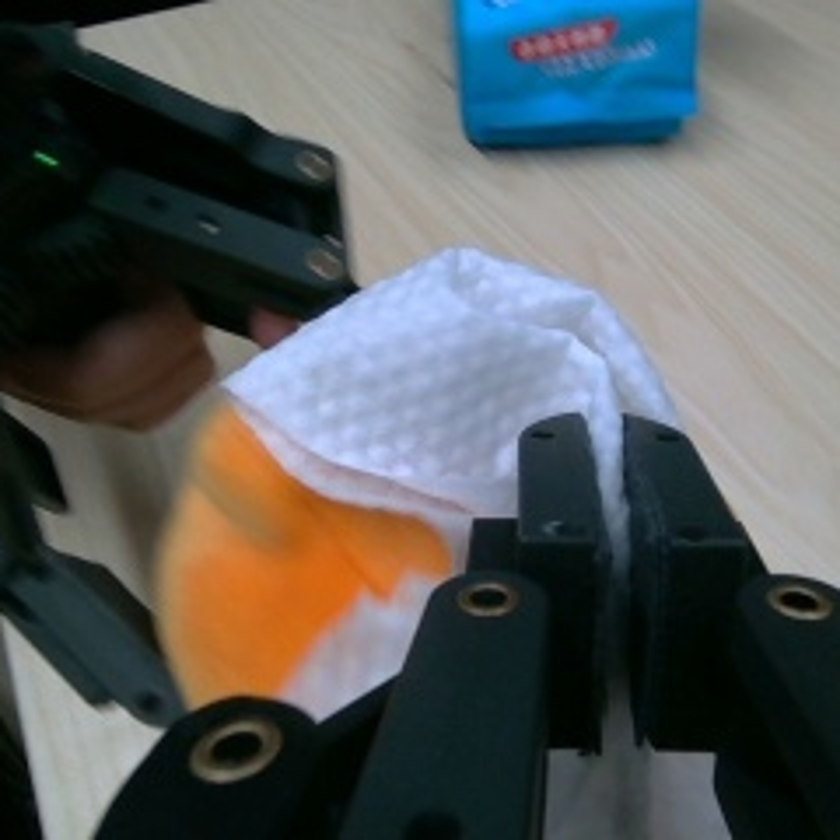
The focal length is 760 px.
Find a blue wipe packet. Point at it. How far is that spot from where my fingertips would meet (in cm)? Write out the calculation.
Where the fingertips would meet: pixel (581, 464), depth ≈ 11.2 cm
Blue wipe packet: pixel (575, 64), depth ≈ 34.5 cm
Ahead = object depth - fingertip depth = 34.5 - 11.2 = 23.3 cm
Right of the fingertips ≈ 1.6 cm
Down from the fingertips ≈ -16.8 cm
Distance = sqrt(ahead^2 + right^2 + down^2) = sqrt(23.3^2 + 1.6^2 + (-16.8)^2) = 28.8 cm
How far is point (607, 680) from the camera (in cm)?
8.5
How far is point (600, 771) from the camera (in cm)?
8.4
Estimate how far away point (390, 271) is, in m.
0.318
